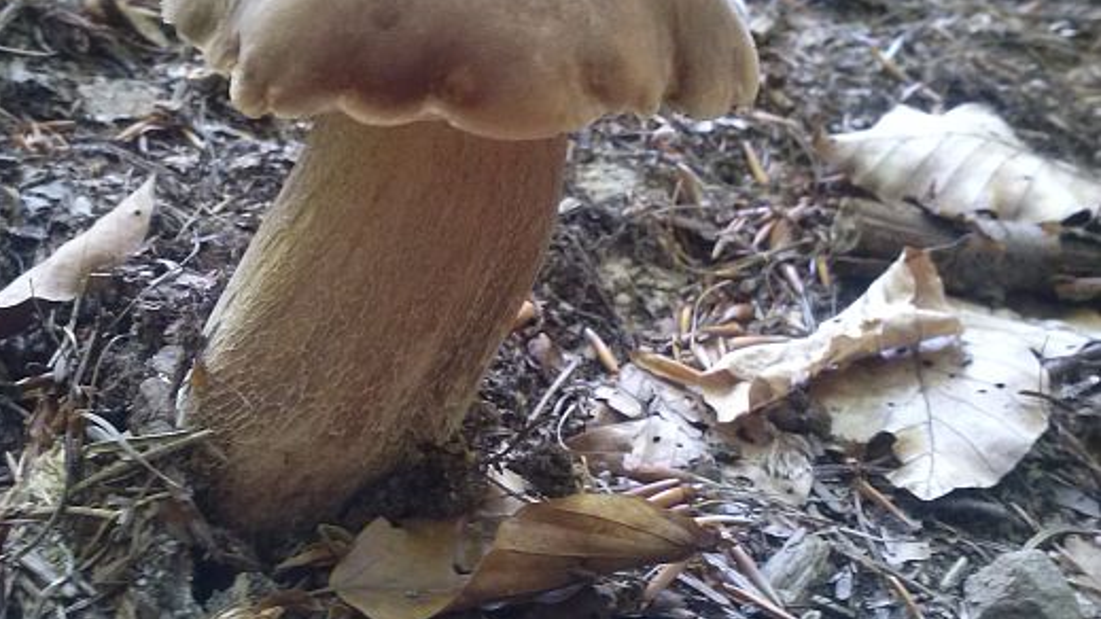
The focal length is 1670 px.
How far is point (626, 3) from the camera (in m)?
0.268
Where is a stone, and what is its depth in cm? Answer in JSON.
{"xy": [1025, 603], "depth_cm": 30.9}
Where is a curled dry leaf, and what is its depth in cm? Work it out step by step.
Location: (503, 554)
Endpoints: (329, 584), (703, 528)
Apparent size = √((703 − 329)² + (584 − 528)²) = 378 px
True size ≈ 6.6 cm
Distance from the camera = focal length × true size / apparent size = 1670 × 6.6 / 378 = 29.2 cm
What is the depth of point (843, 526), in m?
0.335
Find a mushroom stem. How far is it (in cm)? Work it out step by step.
Location: (365, 310)
Endpoints: (221, 514), (493, 140)
Apparent size = √((493 − 221)² + (514 − 140)²) = 462 px
True size ≈ 8.3 cm
Distance from the camera = focal length × true size / apparent size = 1670 × 8.3 / 462 = 30.0 cm
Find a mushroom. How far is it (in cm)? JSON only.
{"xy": [418, 132], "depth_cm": 28.2}
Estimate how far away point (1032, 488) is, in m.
0.351
